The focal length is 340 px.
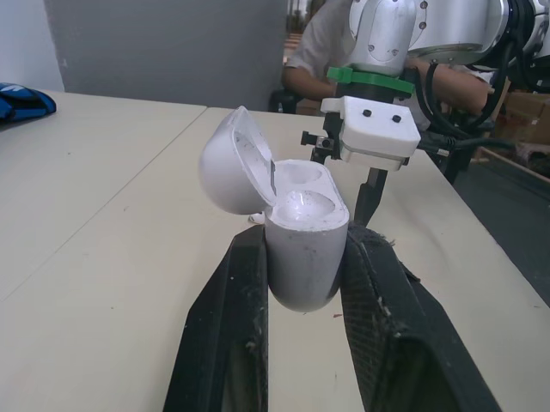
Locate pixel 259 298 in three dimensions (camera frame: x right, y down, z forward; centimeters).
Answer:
(-0.3, 1.8, 6.5)

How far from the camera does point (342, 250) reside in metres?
0.080

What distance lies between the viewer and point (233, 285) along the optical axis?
6.7 centimetres

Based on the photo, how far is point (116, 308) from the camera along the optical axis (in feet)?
0.705

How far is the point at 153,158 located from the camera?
0.418 meters

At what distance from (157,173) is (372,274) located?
35.6 centimetres

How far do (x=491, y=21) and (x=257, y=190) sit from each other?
0.289m

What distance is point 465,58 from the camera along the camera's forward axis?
274 mm

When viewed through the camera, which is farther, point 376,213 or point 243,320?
point 376,213

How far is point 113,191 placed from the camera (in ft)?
1.119

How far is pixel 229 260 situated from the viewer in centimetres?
7.4

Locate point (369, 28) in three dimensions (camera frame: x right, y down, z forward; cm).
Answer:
(7.0, -13.3, 25.0)

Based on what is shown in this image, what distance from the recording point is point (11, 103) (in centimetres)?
45.8

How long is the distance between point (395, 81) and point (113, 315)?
0.257 meters

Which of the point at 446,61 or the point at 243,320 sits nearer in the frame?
the point at 243,320

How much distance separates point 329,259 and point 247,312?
0.025 meters

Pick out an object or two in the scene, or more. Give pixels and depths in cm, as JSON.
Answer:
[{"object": "earbud case", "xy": [305, 249], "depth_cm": 7.5}]

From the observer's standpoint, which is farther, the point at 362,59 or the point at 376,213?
the point at 376,213
